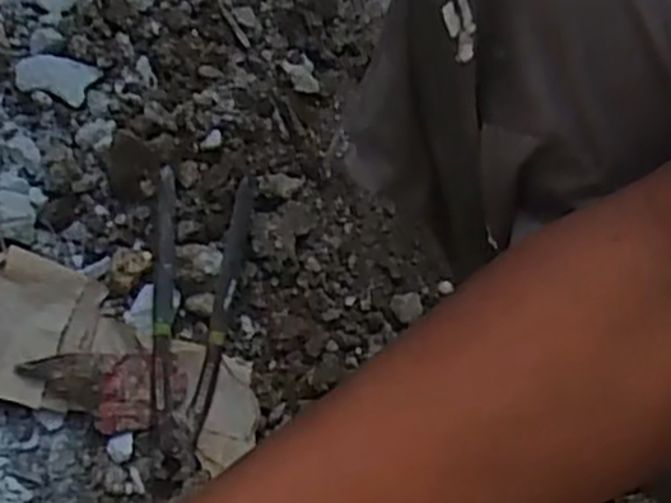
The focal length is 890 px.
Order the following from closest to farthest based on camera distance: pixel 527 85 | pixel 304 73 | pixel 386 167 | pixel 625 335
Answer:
1. pixel 625 335
2. pixel 527 85
3. pixel 386 167
4. pixel 304 73

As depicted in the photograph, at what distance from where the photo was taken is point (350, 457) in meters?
0.284

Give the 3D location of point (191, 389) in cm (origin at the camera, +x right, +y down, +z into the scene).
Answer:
(-10.4, 10.0, 65.0)

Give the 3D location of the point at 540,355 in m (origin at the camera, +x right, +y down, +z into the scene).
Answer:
(0.064, 0.033, 0.278)

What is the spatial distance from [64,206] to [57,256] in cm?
3.9

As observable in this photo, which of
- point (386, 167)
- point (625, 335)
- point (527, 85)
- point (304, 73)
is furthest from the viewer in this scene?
point (304, 73)

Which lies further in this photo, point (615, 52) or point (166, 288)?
point (166, 288)

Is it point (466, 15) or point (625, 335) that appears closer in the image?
point (625, 335)

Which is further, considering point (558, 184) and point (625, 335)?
point (558, 184)

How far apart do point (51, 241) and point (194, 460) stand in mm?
200

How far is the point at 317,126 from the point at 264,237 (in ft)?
0.376

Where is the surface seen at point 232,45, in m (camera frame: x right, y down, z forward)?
(-0.083, -0.166, 0.713)

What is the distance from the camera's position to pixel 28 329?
2.097 ft

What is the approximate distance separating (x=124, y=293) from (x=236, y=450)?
14.6cm

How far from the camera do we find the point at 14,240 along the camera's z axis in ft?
2.188

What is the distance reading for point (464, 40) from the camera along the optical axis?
1.058ft

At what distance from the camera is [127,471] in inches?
25.46

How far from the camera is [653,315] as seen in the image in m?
0.273

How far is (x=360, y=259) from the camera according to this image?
69.9 centimetres

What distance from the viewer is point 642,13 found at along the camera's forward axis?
29.3 centimetres

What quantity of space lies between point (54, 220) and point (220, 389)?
0.184 meters

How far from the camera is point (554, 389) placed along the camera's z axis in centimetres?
27.9

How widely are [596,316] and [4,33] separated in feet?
1.958
